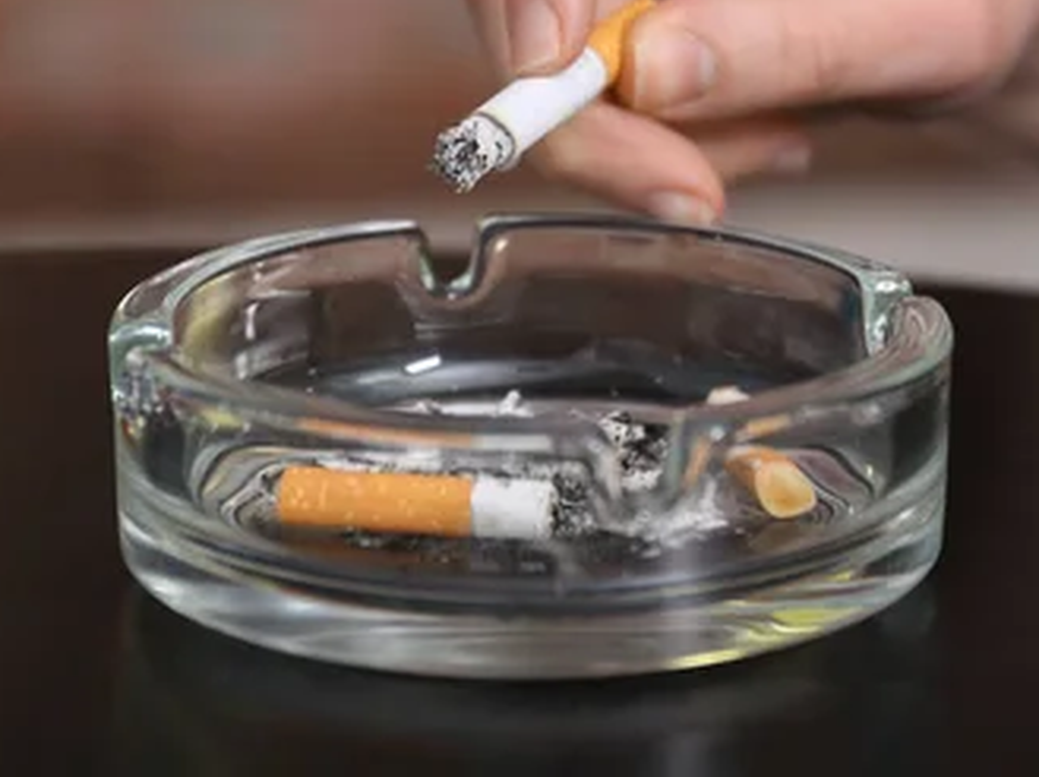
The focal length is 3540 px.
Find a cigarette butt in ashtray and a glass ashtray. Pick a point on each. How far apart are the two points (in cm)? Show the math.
Cigarette butt in ashtray: at (415, 503), depth ≈ 43.5 cm
Glass ashtray: at (528, 443), depth ≈ 42.4 cm
Difference in the image plane ≈ 1.7 cm
Depth difference = 43.5 - 42.4 = 1.1 cm
Total distance = √(difference in the image plane² + depth difference²) = √(1.7² + 1.1²) = 2.0 cm
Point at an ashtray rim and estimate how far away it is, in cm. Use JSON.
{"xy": [873, 377], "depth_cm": 45.0}
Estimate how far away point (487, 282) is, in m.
0.532
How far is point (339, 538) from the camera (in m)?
0.437
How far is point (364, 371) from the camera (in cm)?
52.0
